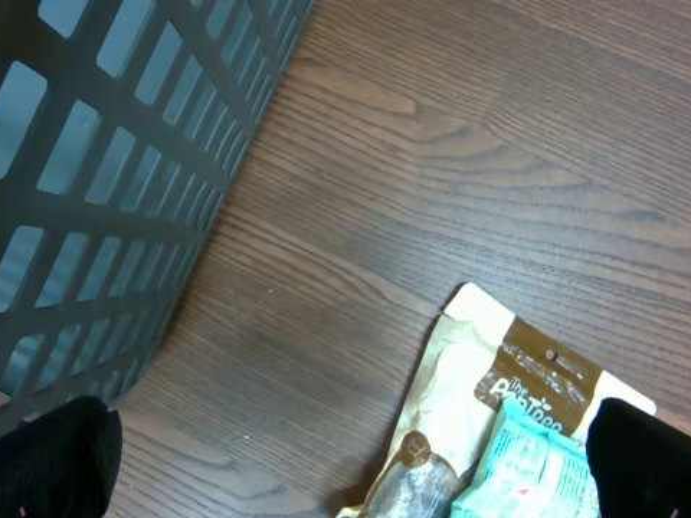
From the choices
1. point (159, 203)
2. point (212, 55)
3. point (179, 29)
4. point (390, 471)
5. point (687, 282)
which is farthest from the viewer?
point (687, 282)

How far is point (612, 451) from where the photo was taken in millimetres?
87

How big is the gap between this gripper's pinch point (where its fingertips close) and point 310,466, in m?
0.258

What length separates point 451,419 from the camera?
303 mm

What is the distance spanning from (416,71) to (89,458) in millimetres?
319

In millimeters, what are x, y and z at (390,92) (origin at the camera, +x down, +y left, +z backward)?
(-119, -32, -335)

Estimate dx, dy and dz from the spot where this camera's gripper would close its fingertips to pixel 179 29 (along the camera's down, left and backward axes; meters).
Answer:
(-0.114, 0.056, -0.067)

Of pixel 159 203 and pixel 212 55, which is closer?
pixel 212 55

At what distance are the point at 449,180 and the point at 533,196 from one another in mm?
59

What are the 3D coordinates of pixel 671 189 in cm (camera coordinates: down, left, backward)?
(-4.8, -22.5, -32.4)

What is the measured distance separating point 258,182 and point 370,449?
0.205 metres

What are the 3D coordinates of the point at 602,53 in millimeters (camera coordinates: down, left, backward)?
(-145, -181, -330)

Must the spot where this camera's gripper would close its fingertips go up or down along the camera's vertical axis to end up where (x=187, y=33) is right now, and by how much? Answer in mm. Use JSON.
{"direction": "up", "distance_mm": 117}

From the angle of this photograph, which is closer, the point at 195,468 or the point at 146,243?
the point at 146,243

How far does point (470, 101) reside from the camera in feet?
1.091

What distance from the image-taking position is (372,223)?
331mm

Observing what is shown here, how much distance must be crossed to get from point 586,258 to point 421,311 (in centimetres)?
12.0

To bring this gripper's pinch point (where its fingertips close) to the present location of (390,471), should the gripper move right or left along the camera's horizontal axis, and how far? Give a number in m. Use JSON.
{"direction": "right", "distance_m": 0.031}

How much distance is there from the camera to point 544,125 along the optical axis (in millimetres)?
329

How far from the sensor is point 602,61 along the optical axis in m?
0.330

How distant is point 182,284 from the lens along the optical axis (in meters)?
0.316

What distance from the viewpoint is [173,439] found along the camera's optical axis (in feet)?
1.087

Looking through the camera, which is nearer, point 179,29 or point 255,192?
point 179,29

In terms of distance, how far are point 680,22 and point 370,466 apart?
1.244ft

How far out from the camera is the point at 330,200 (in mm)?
333

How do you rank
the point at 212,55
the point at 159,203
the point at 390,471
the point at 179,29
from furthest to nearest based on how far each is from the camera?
the point at 390,471 → the point at 159,203 → the point at 212,55 → the point at 179,29

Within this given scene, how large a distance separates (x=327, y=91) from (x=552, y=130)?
161mm
